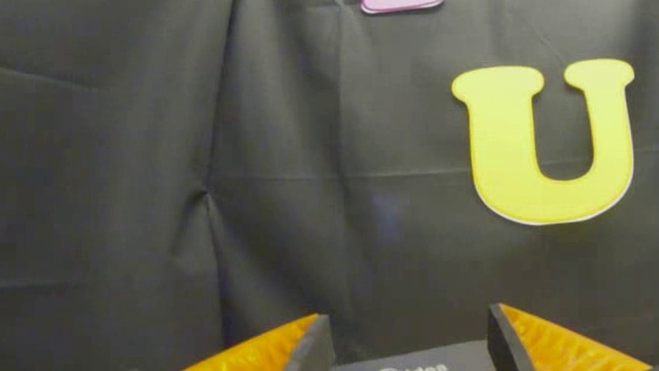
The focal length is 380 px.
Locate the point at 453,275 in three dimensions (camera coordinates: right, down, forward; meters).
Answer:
(0.216, 0.193, 0.638)

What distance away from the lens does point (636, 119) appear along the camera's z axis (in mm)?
512

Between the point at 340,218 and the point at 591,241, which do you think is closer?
the point at 591,241

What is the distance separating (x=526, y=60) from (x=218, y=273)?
2.794ft

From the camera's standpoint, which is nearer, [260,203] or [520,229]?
[520,229]

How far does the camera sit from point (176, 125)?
0.787m

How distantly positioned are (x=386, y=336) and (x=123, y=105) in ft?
2.395

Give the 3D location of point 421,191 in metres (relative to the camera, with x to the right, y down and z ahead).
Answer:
(0.168, 0.014, 0.671)

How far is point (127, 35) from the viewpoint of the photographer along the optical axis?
66.2cm

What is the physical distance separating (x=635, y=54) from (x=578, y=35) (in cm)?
13.1

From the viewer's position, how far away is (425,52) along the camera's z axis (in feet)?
2.268

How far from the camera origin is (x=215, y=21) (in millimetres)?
875

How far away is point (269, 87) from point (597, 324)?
0.896m

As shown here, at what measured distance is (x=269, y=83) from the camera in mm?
828

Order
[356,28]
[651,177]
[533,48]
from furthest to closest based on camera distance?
[356,28], [533,48], [651,177]

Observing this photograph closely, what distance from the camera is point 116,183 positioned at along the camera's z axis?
66.2 cm

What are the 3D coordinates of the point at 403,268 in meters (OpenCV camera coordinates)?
(0.130, 0.179, 0.674)

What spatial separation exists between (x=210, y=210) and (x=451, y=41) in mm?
682

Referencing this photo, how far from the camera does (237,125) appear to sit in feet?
2.782

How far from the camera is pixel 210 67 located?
869 mm

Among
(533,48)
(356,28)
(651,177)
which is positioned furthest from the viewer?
(356,28)

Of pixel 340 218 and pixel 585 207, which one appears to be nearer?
pixel 585 207

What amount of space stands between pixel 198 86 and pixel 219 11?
26.0cm
